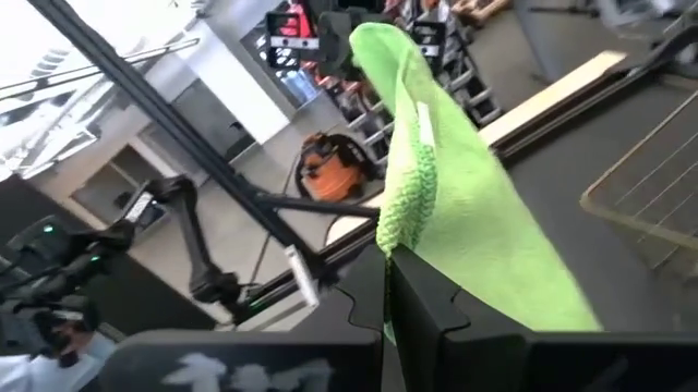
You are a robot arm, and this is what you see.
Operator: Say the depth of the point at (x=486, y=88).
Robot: About 2.278 meters.
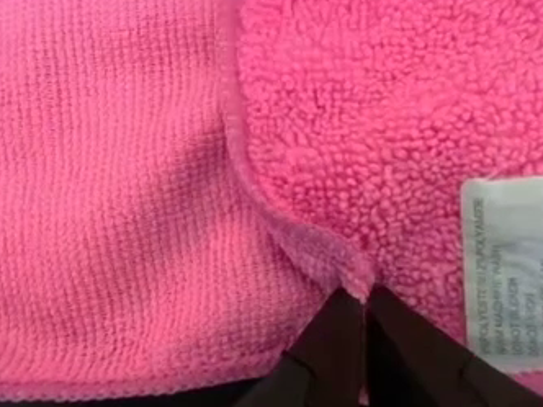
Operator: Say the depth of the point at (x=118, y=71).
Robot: About 0.123 meters.
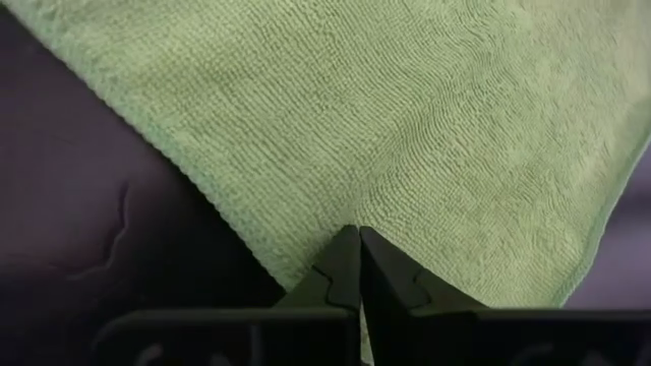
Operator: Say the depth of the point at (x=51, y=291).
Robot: About 0.076 meters.
